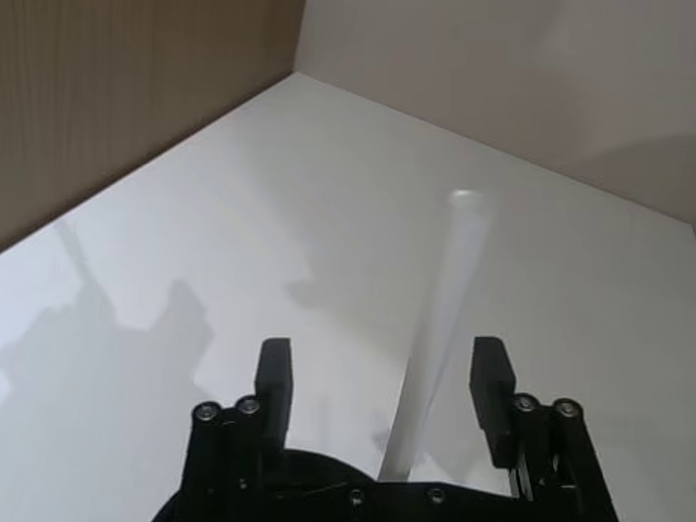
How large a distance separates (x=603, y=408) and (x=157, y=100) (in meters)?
0.405

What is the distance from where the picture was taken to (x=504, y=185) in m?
0.634

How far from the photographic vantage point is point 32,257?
1.238ft

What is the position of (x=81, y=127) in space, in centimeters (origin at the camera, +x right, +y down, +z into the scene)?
(-17.9, -9.0, 39.7)

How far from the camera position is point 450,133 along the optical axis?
2.305 ft

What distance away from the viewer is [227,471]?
14.9 centimetres

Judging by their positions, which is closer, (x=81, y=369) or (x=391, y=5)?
(x=81, y=369)

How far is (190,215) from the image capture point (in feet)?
1.487

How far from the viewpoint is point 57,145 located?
38.2cm

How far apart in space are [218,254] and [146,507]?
193 millimetres

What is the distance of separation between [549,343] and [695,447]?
0.115 m

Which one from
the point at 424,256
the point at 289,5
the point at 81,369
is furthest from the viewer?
the point at 289,5

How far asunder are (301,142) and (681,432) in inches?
16.15

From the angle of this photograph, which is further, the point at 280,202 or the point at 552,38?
the point at 552,38

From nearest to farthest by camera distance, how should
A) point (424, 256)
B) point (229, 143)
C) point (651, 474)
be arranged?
point (651, 474)
point (424, 256)
point (229, 143)

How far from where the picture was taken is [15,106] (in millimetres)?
335

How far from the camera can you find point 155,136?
0.490 metres

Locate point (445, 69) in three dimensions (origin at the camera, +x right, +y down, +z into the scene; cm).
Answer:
(11.0, -21.6, 65.8)

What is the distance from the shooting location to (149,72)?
1.449 feet

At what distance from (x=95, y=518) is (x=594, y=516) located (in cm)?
21.9

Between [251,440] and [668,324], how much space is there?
0.464 metres

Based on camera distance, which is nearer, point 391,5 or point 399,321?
point 399,321

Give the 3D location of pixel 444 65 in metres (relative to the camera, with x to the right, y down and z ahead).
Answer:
(0.108, -0.220, 0.655)
